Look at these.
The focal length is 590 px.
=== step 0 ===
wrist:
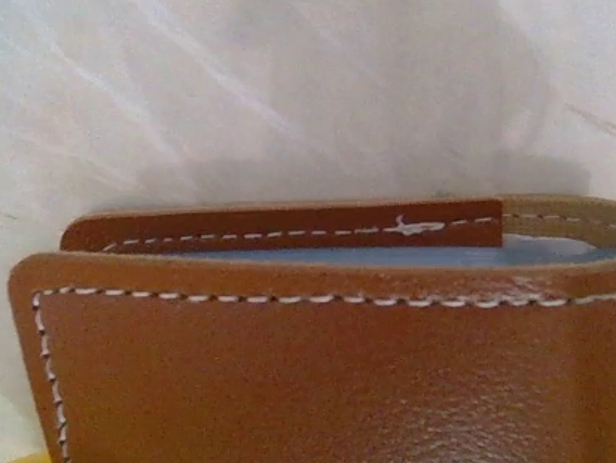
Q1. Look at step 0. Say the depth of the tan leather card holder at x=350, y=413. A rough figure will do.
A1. roughly 57 millimetres

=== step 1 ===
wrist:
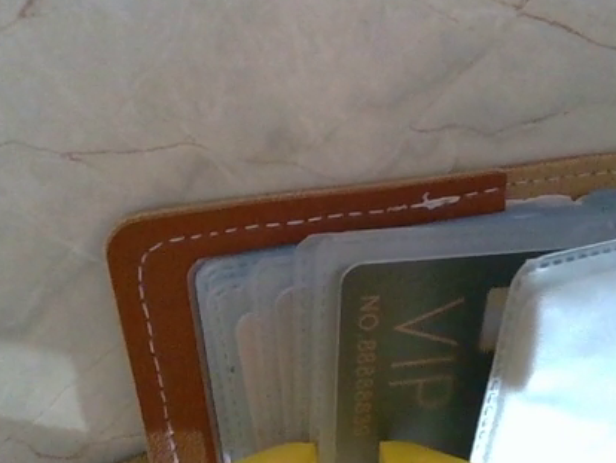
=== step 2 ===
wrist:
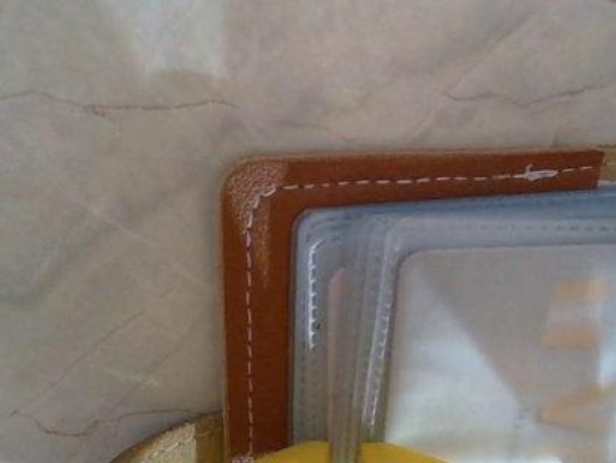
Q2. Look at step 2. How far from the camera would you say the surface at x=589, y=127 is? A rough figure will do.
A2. roughly 87 millimetres

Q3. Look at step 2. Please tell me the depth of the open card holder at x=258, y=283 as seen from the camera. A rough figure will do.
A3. roughly 79 millimetres

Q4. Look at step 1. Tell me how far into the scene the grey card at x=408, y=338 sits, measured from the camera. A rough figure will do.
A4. roughly 81 millimetres

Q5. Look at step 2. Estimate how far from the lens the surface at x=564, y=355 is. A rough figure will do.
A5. roughly 86 millimetres

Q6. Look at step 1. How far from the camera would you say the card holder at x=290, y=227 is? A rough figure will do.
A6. roughly 81 millimetres

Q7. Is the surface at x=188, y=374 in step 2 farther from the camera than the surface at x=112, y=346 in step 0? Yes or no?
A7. yes

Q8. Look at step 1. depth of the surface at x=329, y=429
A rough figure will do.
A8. roughly 86 millimetres

